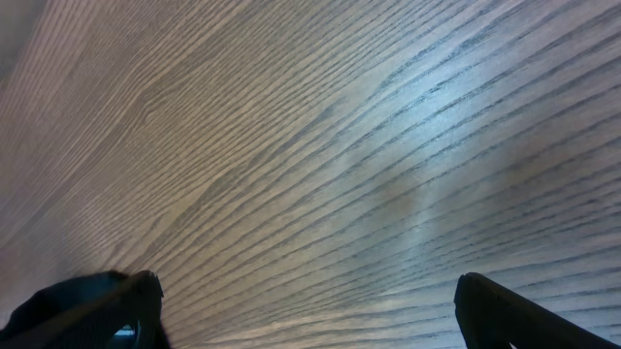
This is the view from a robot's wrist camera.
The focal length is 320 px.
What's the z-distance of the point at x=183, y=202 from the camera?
about 27.0 cm
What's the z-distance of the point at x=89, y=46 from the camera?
about 30.1 cm
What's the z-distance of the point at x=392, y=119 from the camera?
about 18.0 cm
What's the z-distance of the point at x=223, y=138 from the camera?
about 24.0 cm
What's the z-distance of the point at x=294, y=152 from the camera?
about 21.3 cm
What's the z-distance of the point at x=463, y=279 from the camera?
about 9.3 cm
